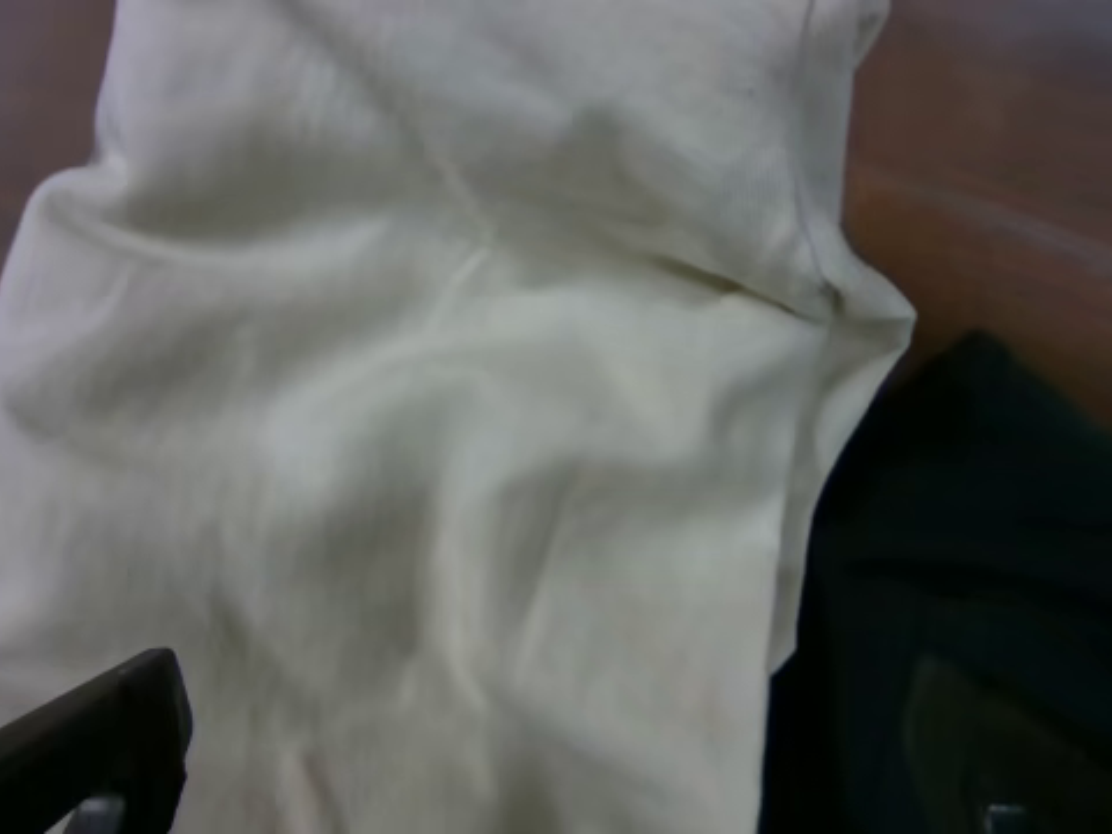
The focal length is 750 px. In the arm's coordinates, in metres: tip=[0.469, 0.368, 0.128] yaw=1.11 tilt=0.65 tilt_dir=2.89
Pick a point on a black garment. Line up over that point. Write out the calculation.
Black garment: at (1048, 672)
Going straight down, the gripper lands at: (635, 623)
Offset right in the picture ~ 0.086 m
Offset up in the picture ~ -0.004 m
Picture right, in the arm's axes = (cos(yaw), sin(yaw)) = (cos(1.11), sin(1.11)) = (0.445, 0.896)
Picture up, in the arm's axes = (-sin(yaw), cos(yaw)) = (-0.896, 0.445)
Move = offset right * picture right + offset up * picture up = 0.086 * (0.445, 0.896) + (-0.004) * (-0.896, 0.445) = (0.042, 0.075) m
New position = tip + move = (0.469, 0.368) + (0.042, 0.075) = (0.511, 0.443) m
Distance to move = sqrt(0.042**2 + 0.075**2) = 0.086 m
Lined up already (within 0.02 m)? 0.086 >= 0.02, so no
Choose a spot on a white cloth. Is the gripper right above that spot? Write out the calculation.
White cloth: at (445, 327)
Going straight down, the gripper lands at: (635, 623)
Offset right in the picture ~ -0.040 m
Offset up in the picture ~ 0.072 m
Picture right, in the arm's axes = (cos(yaw), sin(yaw)) = (cos(1.11), sin(1.11)) = (0.445, 0.896)
Picture up, in the arm's axes = (-sin(yaw), cos(yaw)) = (-0.896, 0.445)
Move = offset right * picture right + offset up * picture up = -0.040 * (0.445, 0.896) + 0.072 * (-0.896, 0.445) = (-0.082, -0.004) m
New position = tip + move = (0.469, 0.368) + (-0.082, -0.004) = (0.387, 0.364) m
Distance to move = sqrt((-0.082)**2 + (-0.004)**2) = 0.082 m
Lined up (within 0.02 m)? 0.082 >= 0.02, so no
